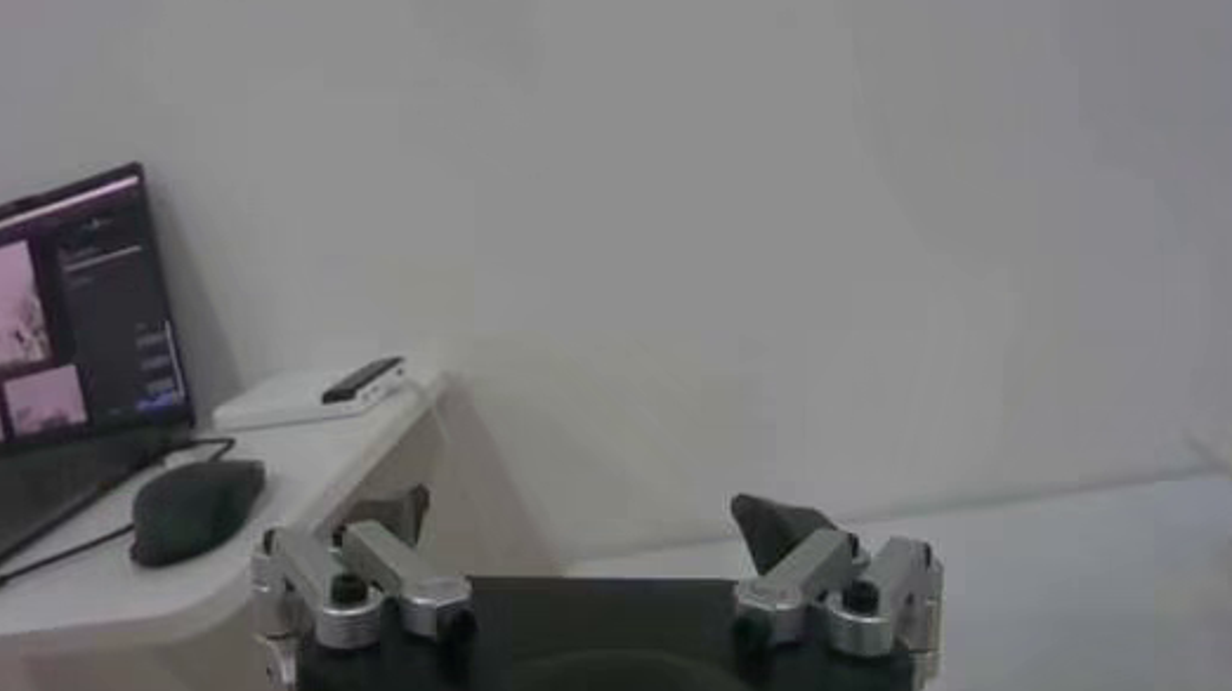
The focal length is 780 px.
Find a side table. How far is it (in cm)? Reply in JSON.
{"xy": [79, 583], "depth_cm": 44.3}
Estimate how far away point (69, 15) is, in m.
0.692
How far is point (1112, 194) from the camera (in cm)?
53.7
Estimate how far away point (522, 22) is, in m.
0.601
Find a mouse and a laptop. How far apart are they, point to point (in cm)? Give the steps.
Mouse: pixel (194, 510), depth ~ 44.2 cm
Laptop: pixel (22, 324), depth ~ 75.6 cm
Offset in the image plane ~ 33.3 cm
Depth offset = 75.6 - 44.2 = 31.4 cm
Distance = sqrt(offset in the image plane**2 + depth offset**2) = sqrt(33.3**2 + 31.4**2) = 45.8 cm
